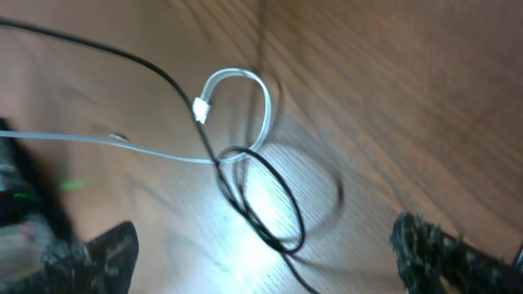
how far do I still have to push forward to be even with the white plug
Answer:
About 22.4 cm, forward only.
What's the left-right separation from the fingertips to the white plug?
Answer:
6.9 cm left to line up with the white plug.
